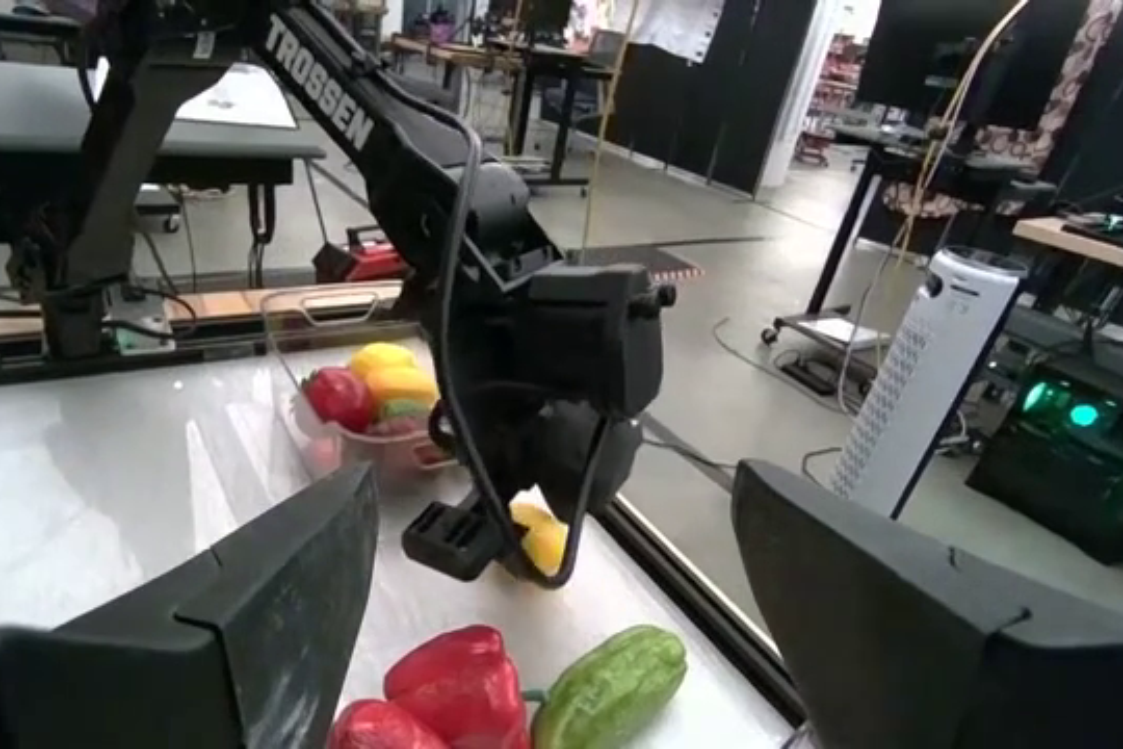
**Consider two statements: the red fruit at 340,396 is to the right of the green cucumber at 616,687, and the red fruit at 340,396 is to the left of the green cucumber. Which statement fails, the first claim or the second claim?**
the first claim

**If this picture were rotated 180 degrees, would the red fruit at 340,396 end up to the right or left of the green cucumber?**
right

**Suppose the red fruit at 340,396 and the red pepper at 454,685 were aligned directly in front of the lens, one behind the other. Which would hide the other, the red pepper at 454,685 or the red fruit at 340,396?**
the red pepper

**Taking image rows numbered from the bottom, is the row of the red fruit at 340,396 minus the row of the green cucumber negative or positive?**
positive

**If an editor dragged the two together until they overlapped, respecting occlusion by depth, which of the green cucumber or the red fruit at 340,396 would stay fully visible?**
the green cucumber

